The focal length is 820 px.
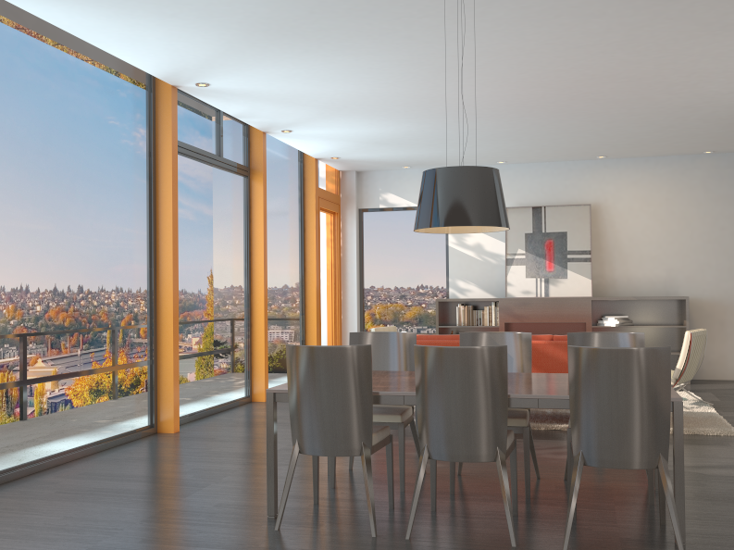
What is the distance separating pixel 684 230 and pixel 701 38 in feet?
18.9

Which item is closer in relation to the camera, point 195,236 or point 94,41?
point 94,41

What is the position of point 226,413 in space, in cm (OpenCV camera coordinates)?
(-148, 145, 859)

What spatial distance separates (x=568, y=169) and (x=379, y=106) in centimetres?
460

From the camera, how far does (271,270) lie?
33.8 feet

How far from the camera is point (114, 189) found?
6.83m

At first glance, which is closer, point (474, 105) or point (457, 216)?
point (457, 216)

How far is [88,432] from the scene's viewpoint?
6404 millimetres

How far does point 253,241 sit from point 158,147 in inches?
91.5

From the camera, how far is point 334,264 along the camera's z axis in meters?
12.5

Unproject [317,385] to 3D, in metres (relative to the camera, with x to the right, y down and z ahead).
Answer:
(-0.25, 0.57, 4.23)

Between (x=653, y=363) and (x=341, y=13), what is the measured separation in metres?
3.20

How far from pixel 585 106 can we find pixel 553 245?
3.55 m

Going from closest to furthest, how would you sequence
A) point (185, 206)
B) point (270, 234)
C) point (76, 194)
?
point (76, 194), point (185, 206), point (270, 234)

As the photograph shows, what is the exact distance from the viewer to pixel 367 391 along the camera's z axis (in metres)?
4.27

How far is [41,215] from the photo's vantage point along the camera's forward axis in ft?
19.3

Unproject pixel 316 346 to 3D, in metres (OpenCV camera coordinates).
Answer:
(-0.26, 0.37, 4.20)

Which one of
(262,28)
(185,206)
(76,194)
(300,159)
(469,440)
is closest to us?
(469,440)

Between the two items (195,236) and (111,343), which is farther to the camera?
(195,236)

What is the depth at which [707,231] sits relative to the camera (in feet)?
37.8

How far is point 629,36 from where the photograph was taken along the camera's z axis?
621 cm

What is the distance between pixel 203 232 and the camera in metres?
8.45

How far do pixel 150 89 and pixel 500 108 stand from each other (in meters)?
3.54
